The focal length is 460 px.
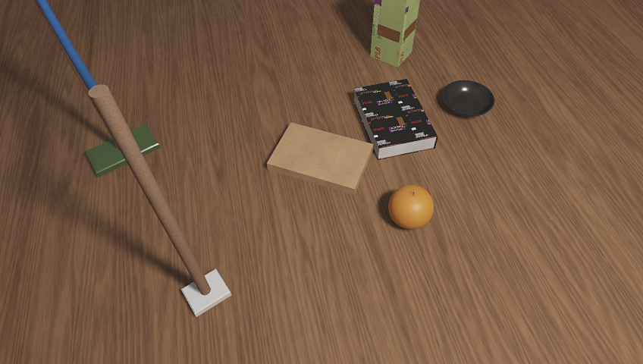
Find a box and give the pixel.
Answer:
[321,158]

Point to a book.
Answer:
[394, 119]

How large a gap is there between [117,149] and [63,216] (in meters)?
0.162

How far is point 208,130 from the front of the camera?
96.6cm

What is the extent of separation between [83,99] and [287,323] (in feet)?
2.306

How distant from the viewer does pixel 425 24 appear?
3.849 feet

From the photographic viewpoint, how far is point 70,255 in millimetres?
796

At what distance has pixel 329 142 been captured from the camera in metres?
0.909

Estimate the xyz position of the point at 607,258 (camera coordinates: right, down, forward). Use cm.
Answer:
(47.6, 12.7, 76.9)

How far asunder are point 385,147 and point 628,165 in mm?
466

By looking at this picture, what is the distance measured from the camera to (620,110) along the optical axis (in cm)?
97.5

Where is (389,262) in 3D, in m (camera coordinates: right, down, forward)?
(0.114, 0.135, 0.773)

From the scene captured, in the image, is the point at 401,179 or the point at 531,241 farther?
the point at 401,179

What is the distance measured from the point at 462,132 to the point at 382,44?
0.280 m

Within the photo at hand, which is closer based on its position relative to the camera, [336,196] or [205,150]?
[336,196]

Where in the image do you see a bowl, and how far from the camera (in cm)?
[468, 98], 100.2 cm

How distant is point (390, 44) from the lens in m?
1.039

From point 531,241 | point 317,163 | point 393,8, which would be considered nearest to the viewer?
point 531,241

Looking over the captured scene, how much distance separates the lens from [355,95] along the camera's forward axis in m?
0.990

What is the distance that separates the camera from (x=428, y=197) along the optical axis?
0.776 m
